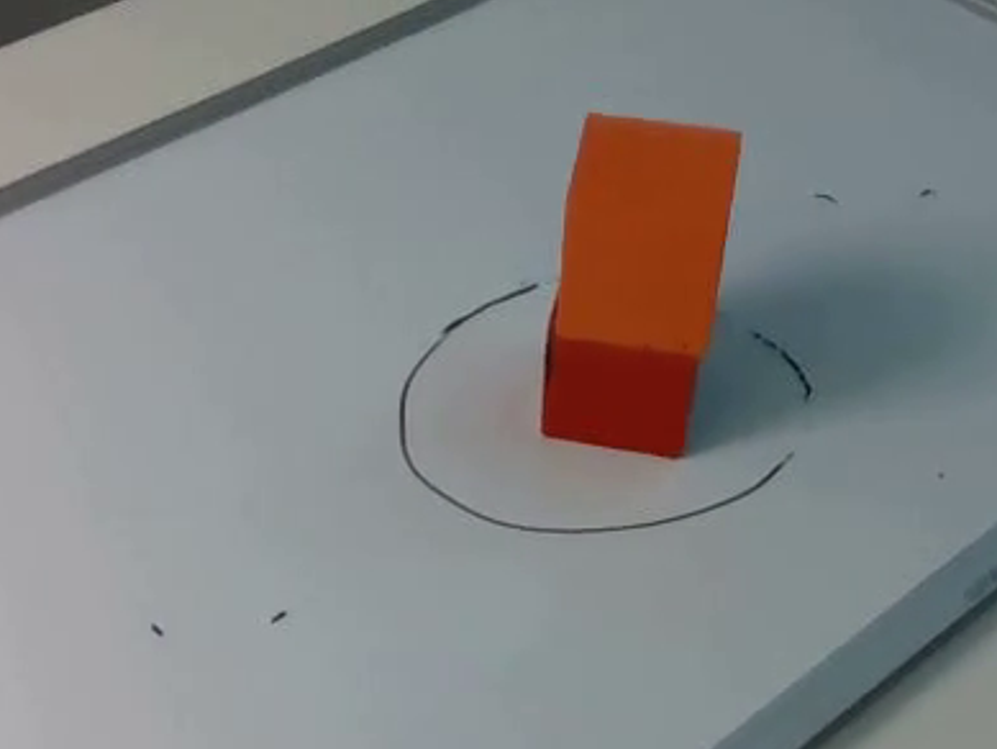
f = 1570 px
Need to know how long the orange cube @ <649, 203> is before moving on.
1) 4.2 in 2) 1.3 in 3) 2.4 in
1) 4.2 in
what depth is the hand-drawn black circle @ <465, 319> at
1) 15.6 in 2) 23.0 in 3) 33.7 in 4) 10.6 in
2) 23.0 in
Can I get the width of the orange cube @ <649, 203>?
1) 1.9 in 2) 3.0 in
1) 1.9 in
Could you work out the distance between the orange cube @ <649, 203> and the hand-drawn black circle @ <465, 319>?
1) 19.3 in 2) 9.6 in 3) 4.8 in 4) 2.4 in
3) 4.8 in
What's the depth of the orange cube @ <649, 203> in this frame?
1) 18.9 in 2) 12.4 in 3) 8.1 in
1) 18.9 in
